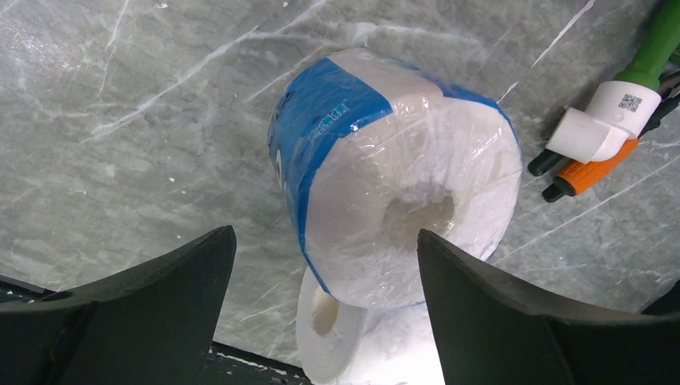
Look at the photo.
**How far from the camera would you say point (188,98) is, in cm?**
19.9

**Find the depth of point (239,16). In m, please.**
0.186

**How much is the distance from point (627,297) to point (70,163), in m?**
0.613

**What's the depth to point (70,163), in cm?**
20.0

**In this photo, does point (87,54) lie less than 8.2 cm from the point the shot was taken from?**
No

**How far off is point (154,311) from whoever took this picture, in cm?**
8.4

